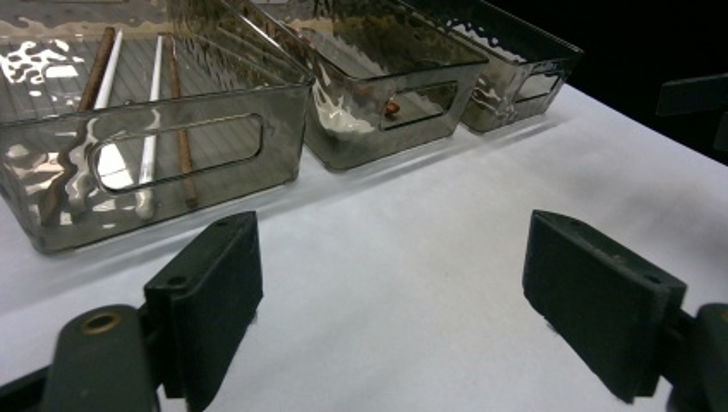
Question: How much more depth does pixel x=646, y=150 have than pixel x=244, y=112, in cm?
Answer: 25.3 centimetres

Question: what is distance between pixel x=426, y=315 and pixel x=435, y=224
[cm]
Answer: 7.7 centimetres

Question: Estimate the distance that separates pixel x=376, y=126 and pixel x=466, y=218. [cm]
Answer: 9.5 centimetres

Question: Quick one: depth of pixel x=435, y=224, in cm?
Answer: 26.6 centimetres

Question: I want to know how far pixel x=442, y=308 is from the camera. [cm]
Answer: 21.5 centimetres

